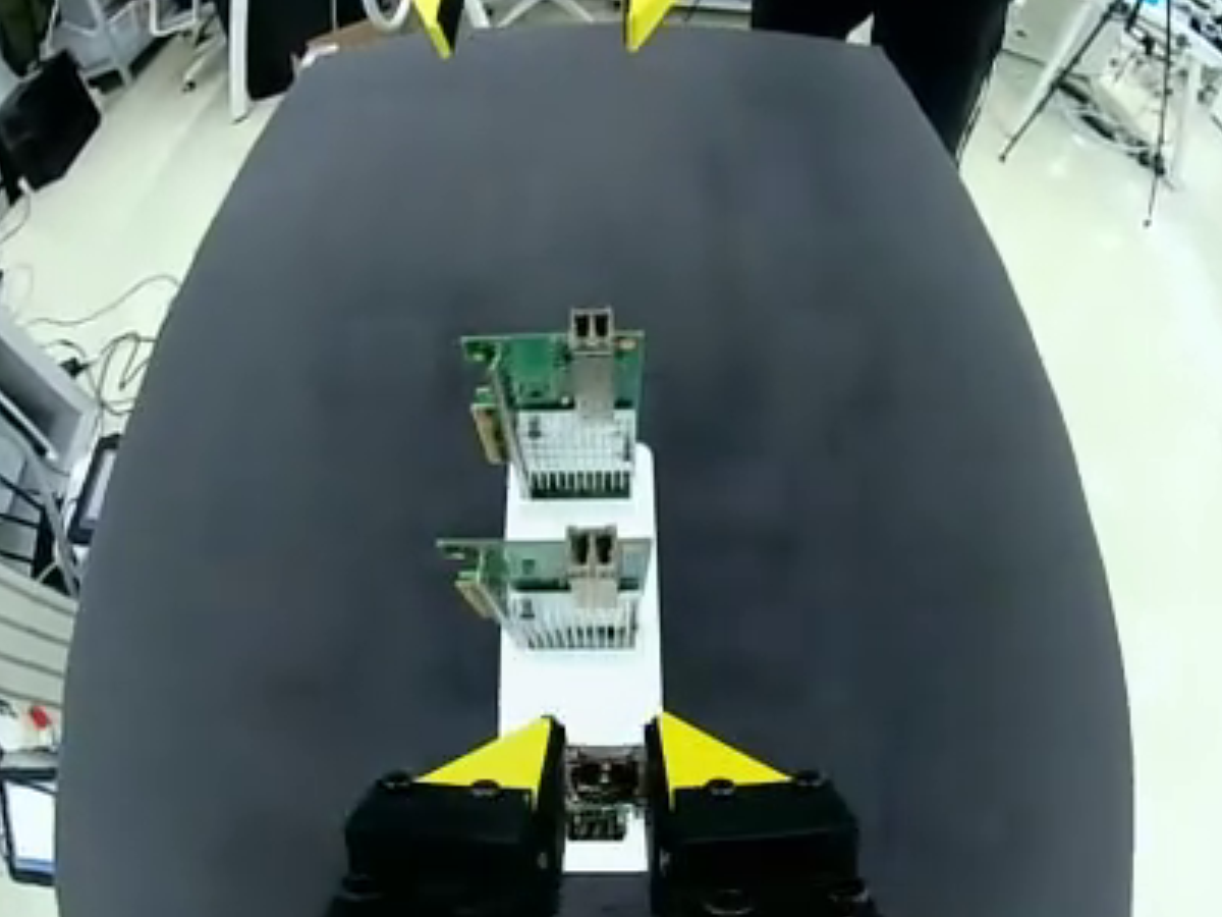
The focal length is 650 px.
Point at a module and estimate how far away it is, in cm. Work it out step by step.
Pixel: (557, 405)
Edge pixels: (475, 403), (640, 403)
Size in pixels = 640 − 475 = 165 px
True size ≈ 6.6 cm
Distance from the camera = focal length × true size ÷ size in pixels = 650 × 6.6 ÷ 165 = 26.0 cm
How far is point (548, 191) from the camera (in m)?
0.46
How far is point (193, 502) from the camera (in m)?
0.35
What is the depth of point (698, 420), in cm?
37.1
